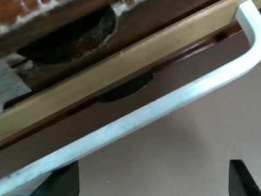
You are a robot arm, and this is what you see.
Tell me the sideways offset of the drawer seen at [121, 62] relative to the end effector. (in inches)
left 0.5 inches

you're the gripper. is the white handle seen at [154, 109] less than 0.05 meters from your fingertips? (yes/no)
no

